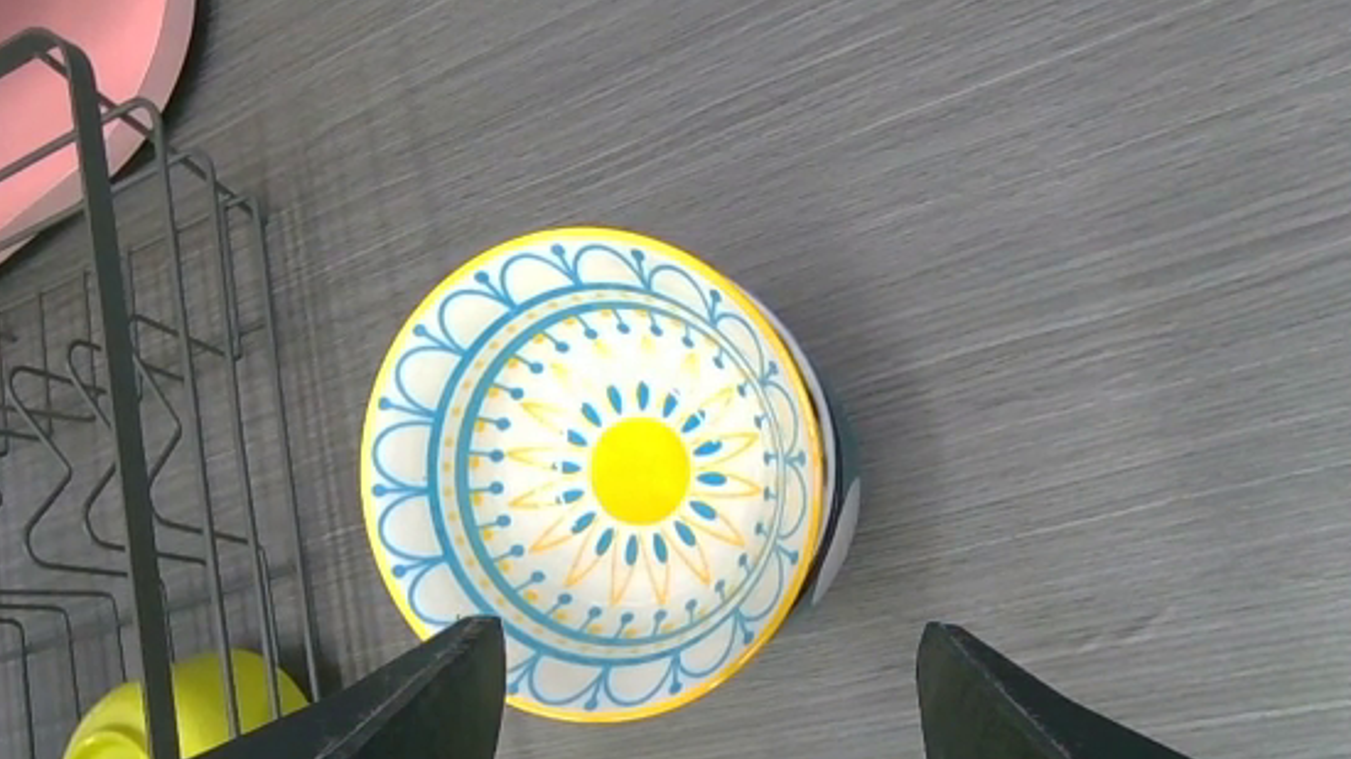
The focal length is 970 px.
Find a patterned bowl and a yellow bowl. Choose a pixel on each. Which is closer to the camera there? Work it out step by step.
Patterned bowl: at (590, 458), depth: about 28.3 cm
Yellow bowl: at (106, 757), depth: about 35.0 cm
Depths: 28.3 < 35.0
Closer to the camera: patterned bowl
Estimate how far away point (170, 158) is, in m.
0.39
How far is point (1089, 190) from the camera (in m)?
0.31
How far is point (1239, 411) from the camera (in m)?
0.29
